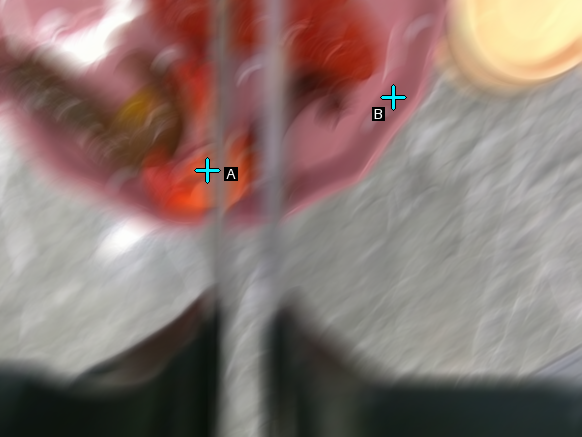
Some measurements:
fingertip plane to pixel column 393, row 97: 3.9 in.
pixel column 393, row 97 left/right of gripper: Right.
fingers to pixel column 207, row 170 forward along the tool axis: 2.5 in.
